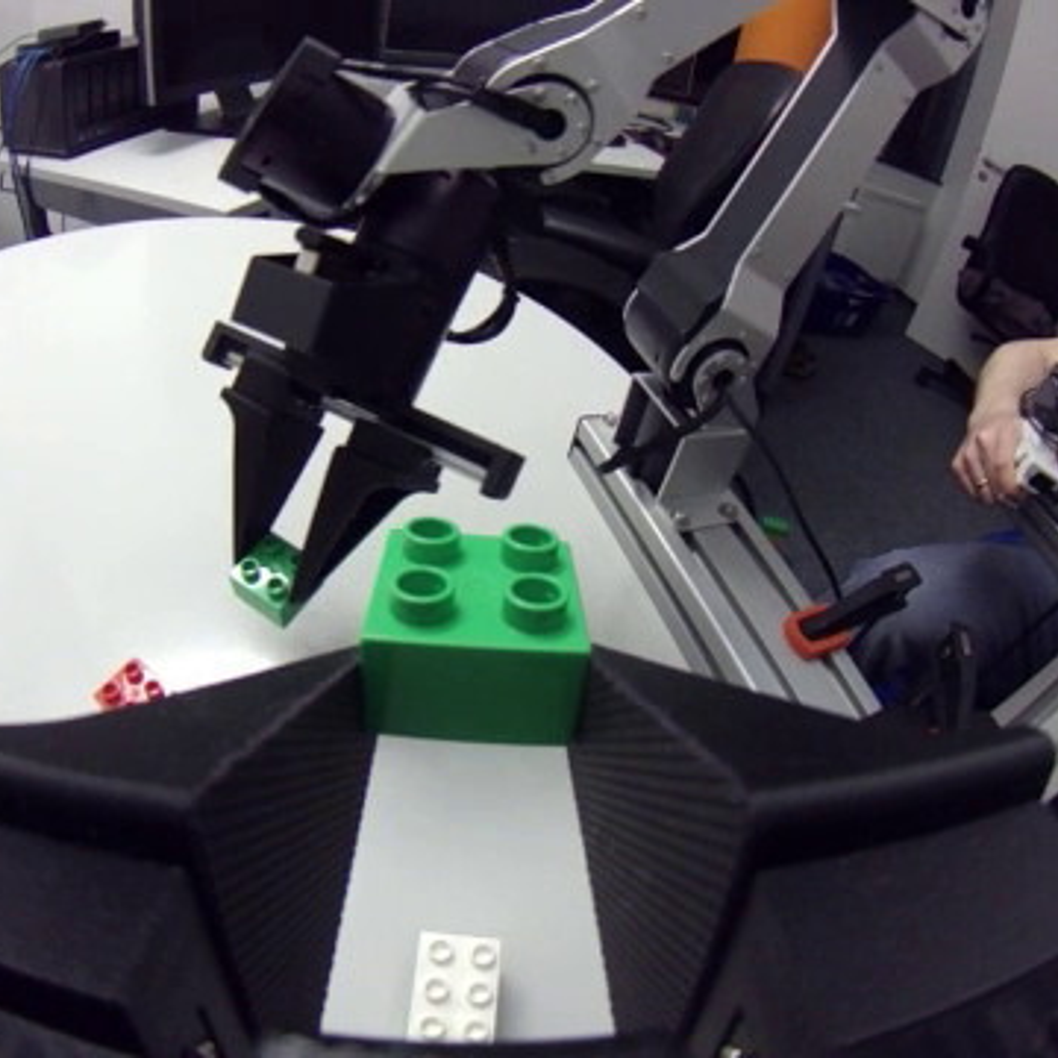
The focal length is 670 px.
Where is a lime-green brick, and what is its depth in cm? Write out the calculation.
Position in the image: (474, 642)
Edges: (366, 622), (589, 641)
Apparent size = √((589 − 366)² + (641 − 622)²) = 224 px
Real size ≈ 3.3 cm
Distance from the camera = focal length × real size ÷ apparent size = 670 × 3.3 ÷ 224 = 9.9 cm
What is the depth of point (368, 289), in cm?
22.2
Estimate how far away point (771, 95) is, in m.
0.934
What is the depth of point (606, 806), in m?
0.075
